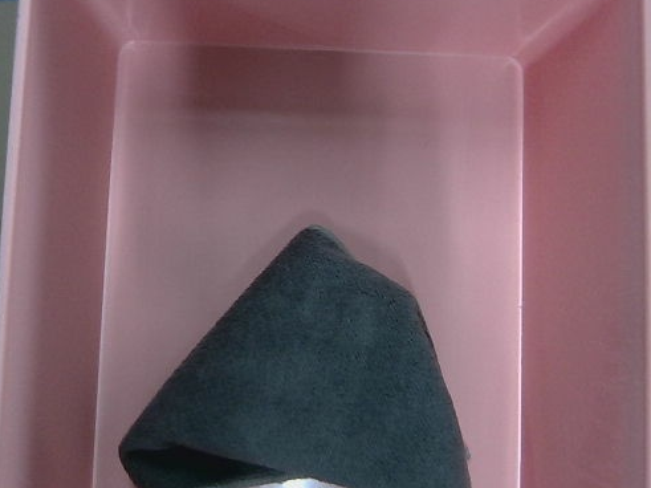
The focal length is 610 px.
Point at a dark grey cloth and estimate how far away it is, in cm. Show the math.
Location: (313, 381)
Opposite edges: (296, 477), (316, 227)
Size in the image = √((316 - 296)² + (477 - 227)²) = 251 px
True size ≈ 12.4 cm
Depth = focal length × true size / size in the image = 610 × 12.4 / 251 = 30.1 cm
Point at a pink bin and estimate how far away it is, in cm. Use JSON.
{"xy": [434, 96], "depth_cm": 33.9}
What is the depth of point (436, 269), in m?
0.33
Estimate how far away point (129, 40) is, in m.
0.33
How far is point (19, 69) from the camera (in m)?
0.23
